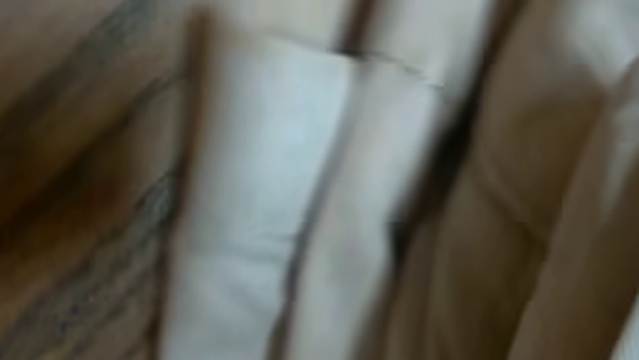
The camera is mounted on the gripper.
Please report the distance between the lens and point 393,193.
Roughly 126 millimeters.
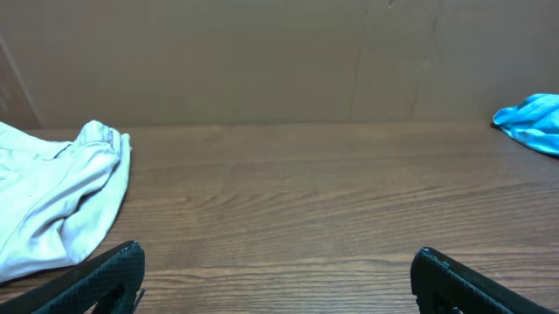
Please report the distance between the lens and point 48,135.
Roughly 559 millimeters.
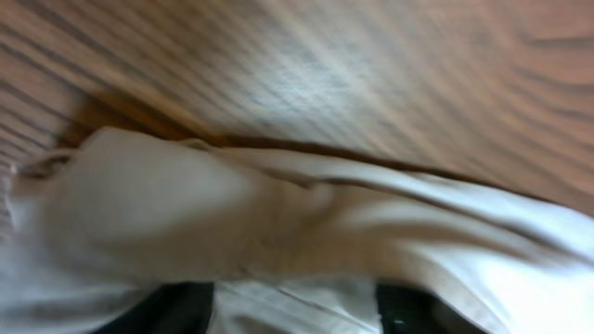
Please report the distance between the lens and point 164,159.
Roughly 93 millimeters.
